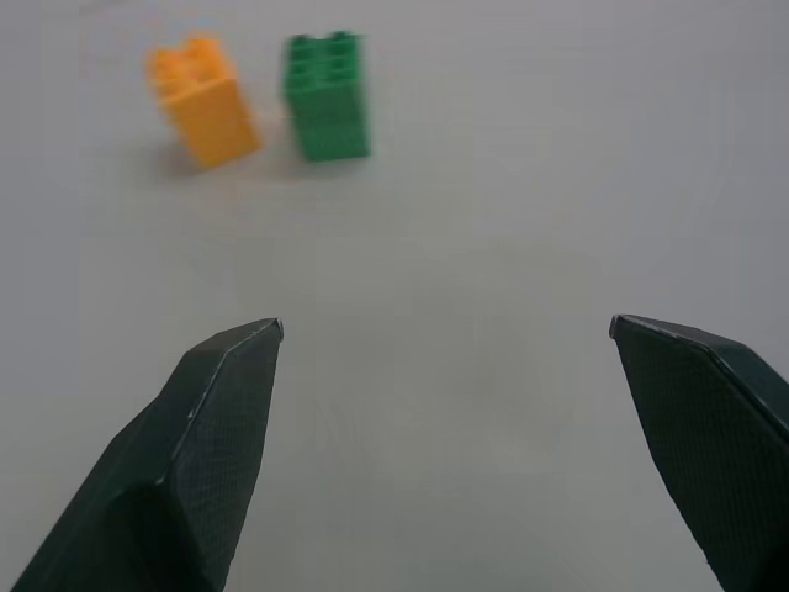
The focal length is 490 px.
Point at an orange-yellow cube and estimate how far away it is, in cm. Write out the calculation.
Location: (192, 77)
Edges: (167, 115), (237, 88)
Apparent span = √((237 - 167)² + (115 - 88)²) = 75 px
Real span ≈ 3.2 cm
Depth = focal length × real span / apparent span = 490 × 3.2 / 75 = 20.9 cm
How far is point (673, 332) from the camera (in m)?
0.081
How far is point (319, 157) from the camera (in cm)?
21.9
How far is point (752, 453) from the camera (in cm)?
6.2
